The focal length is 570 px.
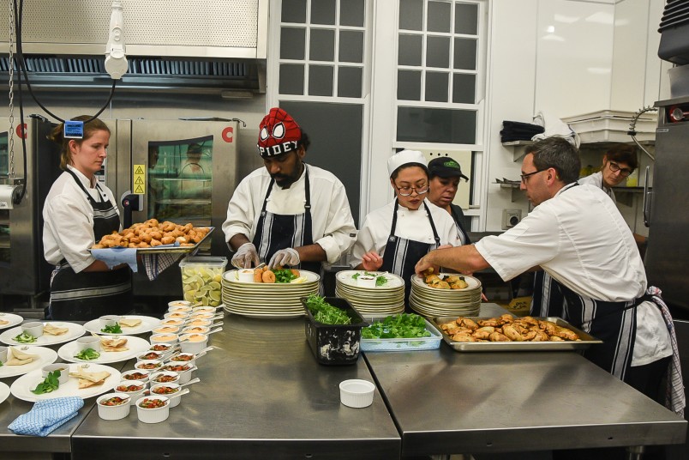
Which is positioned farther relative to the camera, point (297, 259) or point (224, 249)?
point (224, 249)

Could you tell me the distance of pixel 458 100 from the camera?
530cm

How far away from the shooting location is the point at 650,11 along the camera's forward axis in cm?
483

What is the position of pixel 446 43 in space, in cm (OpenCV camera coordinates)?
(94, -171, 525)

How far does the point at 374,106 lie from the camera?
198 inches

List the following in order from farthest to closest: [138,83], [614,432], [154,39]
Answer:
[138,83] > [154,39] > [614,432]

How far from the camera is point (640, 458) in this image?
169cm

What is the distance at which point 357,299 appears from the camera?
2.42 meters

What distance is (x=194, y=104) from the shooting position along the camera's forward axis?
483 cm

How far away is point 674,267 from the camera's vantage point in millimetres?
3469

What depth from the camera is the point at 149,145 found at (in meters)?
4.13

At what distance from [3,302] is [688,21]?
4.94m

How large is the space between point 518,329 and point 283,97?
11.1 feet

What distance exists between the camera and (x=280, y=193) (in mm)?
3305

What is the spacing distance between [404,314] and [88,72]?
355cm

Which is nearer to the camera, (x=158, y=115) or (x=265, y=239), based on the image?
(x=265, y=239)

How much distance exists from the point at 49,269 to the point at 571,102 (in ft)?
15.1

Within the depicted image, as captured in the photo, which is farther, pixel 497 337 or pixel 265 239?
pixel 265 239

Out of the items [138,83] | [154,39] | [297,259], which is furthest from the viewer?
[138,83]

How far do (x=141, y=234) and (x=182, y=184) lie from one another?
1.55m

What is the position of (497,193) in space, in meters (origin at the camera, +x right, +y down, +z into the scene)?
(1.40, -0.33, 5.25)

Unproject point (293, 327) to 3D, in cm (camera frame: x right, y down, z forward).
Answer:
(-21, 39, 231)

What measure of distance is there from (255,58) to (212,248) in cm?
140
